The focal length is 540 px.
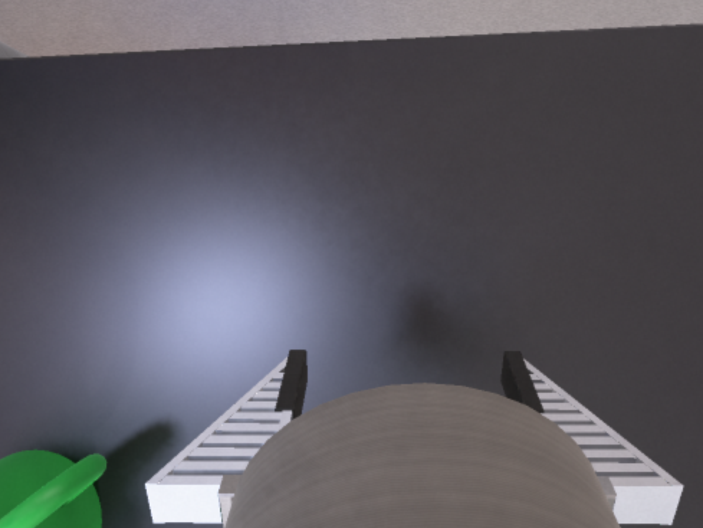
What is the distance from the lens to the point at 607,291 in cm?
25.8

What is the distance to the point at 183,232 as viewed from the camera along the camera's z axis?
27.3 centimetres

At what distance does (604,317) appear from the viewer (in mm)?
258

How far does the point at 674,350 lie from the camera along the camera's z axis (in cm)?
25.6

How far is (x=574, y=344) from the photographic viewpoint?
0.852 feet

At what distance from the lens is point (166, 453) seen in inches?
10.92

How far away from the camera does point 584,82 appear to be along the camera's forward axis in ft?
0.837

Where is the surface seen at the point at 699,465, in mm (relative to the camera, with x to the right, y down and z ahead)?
(167, 96, 257)

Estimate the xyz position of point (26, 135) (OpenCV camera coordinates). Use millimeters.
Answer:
(-164, -66, 278)

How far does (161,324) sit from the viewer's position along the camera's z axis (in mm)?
276

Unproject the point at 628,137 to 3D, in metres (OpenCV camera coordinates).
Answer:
(0.138, -0.063, 0.254)

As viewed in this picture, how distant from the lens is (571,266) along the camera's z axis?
0.848 feet
